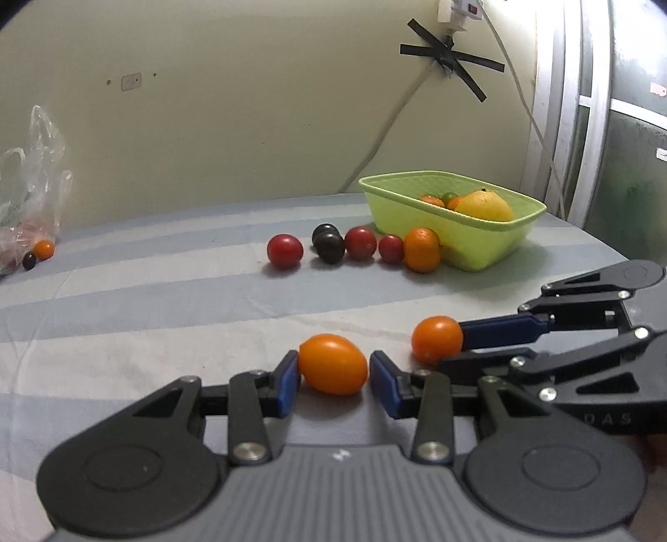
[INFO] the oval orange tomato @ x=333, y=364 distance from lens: 13.5 cm
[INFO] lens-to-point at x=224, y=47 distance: 32.9 cm
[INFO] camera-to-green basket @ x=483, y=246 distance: 24.0 cm
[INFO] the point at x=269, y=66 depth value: 36.6 cm
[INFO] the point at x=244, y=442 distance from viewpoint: 6.3 cm
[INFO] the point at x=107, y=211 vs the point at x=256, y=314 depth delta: 19.0 cm
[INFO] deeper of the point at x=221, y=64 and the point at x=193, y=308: the point at x=221, y=64
